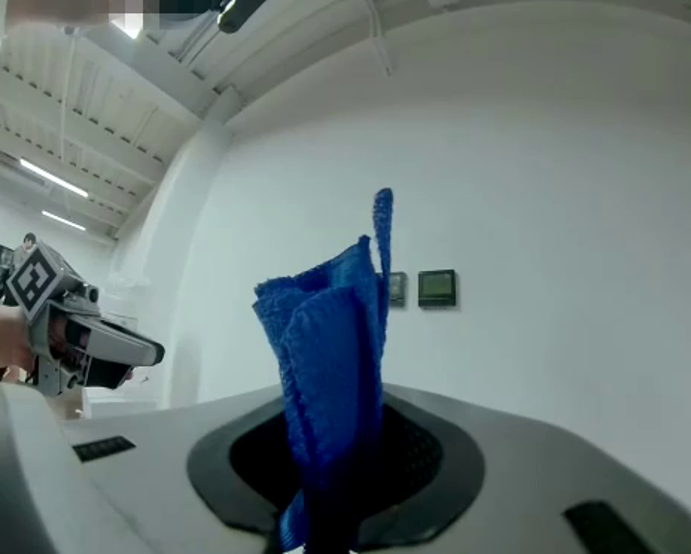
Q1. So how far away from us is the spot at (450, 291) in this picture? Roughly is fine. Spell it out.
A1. Forty-seven centimetres.

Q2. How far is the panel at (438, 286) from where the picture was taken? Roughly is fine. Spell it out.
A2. Forty-nine centimetres.

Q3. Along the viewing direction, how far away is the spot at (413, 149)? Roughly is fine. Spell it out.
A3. Sixty-four centimetres.

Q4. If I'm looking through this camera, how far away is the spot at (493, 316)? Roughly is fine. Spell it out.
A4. Forty-two centimetres.

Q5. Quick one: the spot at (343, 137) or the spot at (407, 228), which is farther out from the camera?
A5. The spot at (343, 137).

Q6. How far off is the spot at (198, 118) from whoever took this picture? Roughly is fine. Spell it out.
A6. One hundred thirty-eight centimetres.

